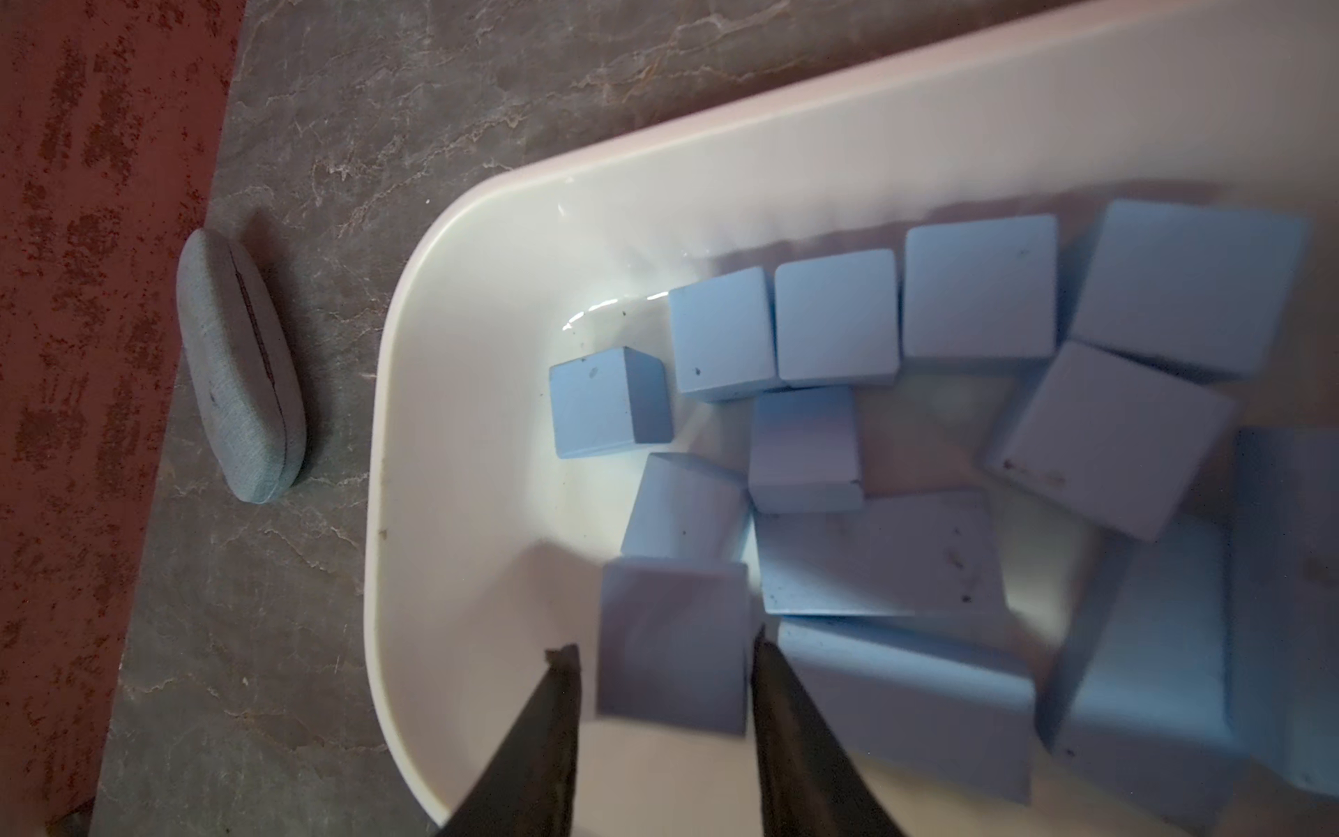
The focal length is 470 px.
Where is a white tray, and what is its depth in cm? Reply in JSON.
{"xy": [1067, 109], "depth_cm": 8.9}
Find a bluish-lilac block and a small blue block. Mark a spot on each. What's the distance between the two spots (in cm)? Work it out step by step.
Bluish-lilac block: at (806, 440), depth: about 13.1 cm
Small blue block: at (607, 390), depth: about 14.8 cm
Offset in the image plane: about 5.9 cm
Depth offset = 14.8 - 13.1 = 1.7 cm
Straight-line distance = sqrt(offset in the image plane^2 + depth offset^2) = sqrt(5.9^2 + 1.7^2) = 6.1 cm
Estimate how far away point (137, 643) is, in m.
0.334
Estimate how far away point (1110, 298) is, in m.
0.098
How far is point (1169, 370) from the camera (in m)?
0.097
